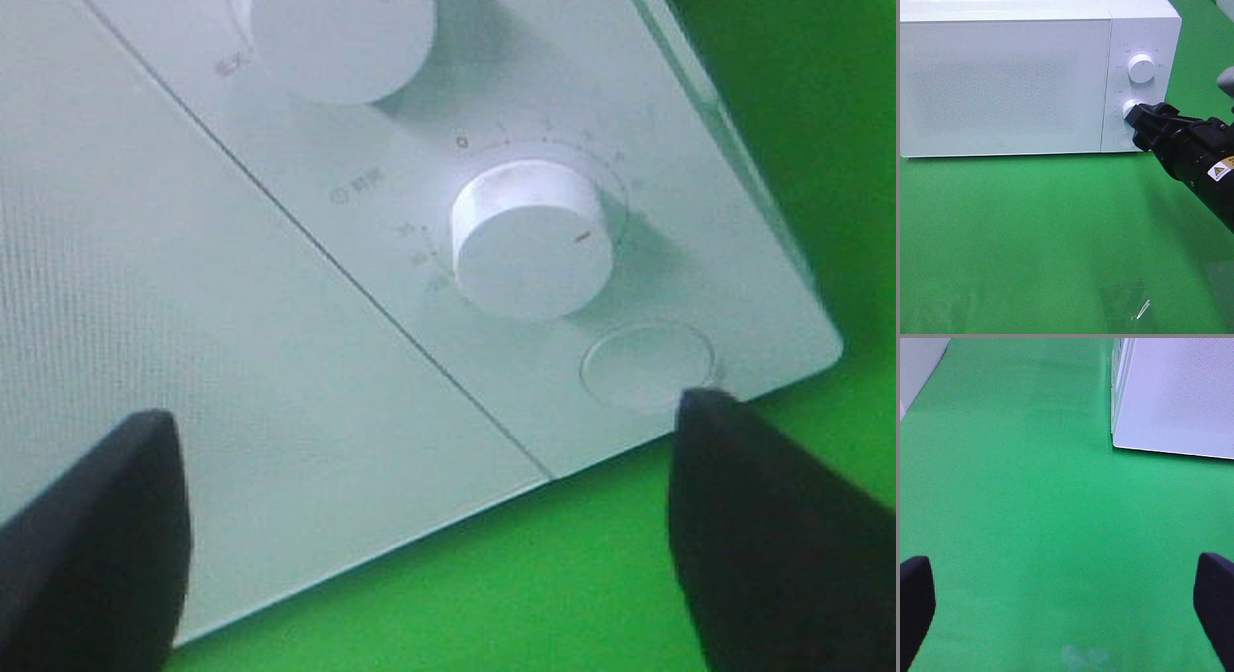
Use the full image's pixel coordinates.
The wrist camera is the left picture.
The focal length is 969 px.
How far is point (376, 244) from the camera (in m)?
0.23
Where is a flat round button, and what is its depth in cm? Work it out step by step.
Position in the image: (649, 361)
Endpoints: (581, 377), (714, 359)
Size in pixels = sqrt((714 - 581)^2 + (377 - 359)^2) = 134 px
Physical size ≈ 3.5 cm
Depth = focal length * physical size / size in pixels = 969 * 3.5 / 134 = 25.3 cm
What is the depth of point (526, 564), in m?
0.29
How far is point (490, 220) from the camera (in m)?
0.21
